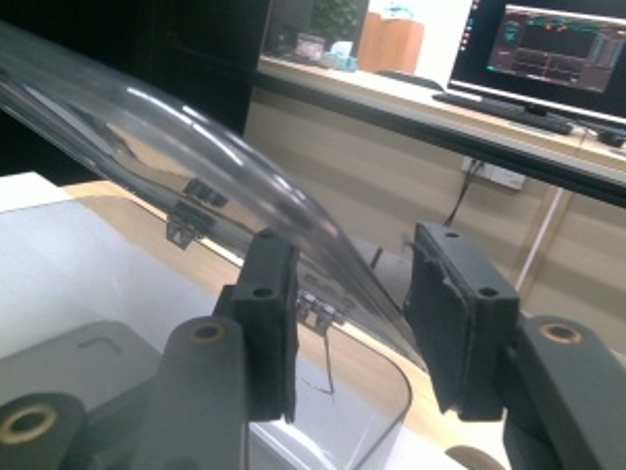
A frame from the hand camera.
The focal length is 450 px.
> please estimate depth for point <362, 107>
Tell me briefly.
Estimated at 1052 millimetres.
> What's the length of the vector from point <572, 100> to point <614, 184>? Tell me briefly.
Approximately 728 millimetres.
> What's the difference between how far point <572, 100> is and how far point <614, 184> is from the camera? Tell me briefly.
The gap is 591 millimetres.
